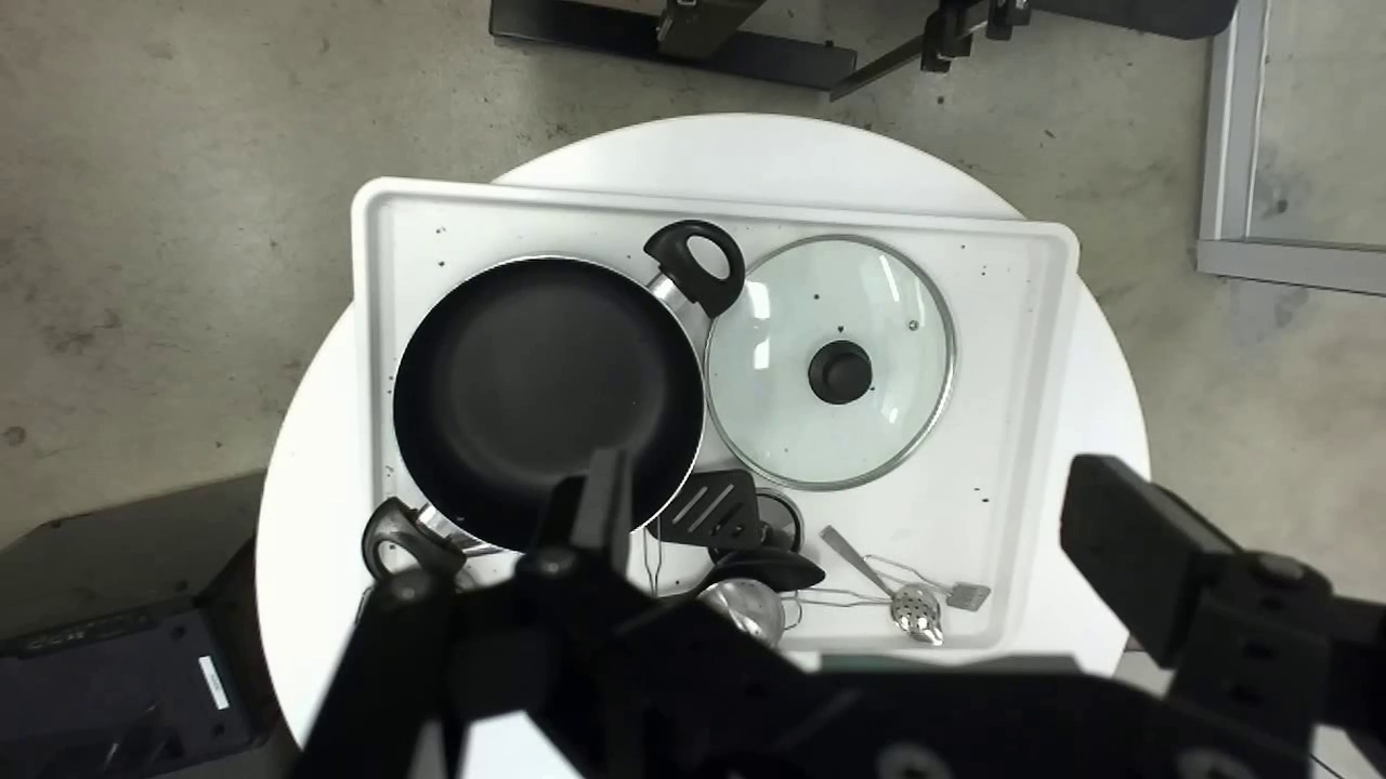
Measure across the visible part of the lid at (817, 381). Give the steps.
True size ≈ 24.5 cm
Endpoints: (757, 470), (903, 256)
Size in pixels = √((903 − 757)² + (470 − 256)²) = 259 px
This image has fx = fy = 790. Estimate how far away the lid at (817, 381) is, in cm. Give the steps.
Depth = focal length × true size ÷ size in pixels = 790 × 24.5 ÷ 259 = 74.7 cm
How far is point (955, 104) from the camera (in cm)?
155.8
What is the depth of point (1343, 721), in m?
0.117
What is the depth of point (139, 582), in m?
1.135
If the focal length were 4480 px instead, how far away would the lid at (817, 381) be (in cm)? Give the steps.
Depth = focal length × true size ÷ size in pixels = 4480 × 24.5 ÷ 259 = 423.8 cm
